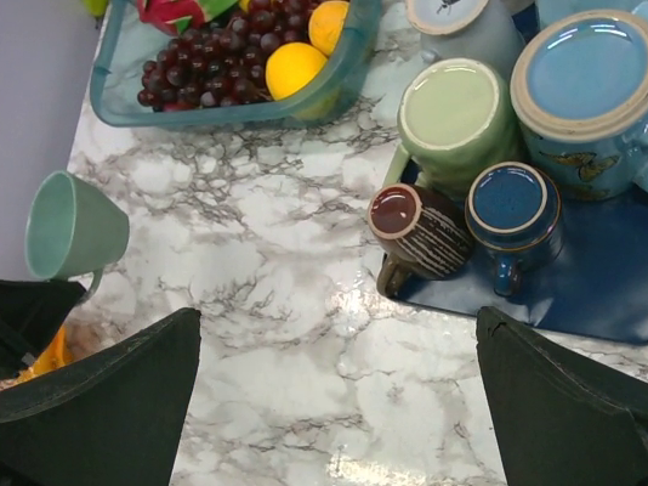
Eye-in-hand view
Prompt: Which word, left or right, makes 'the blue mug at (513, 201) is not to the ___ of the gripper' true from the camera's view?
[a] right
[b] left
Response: [b]

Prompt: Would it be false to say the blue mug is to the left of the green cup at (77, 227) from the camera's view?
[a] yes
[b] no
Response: [a]

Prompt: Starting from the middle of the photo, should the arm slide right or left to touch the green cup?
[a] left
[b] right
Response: [a]

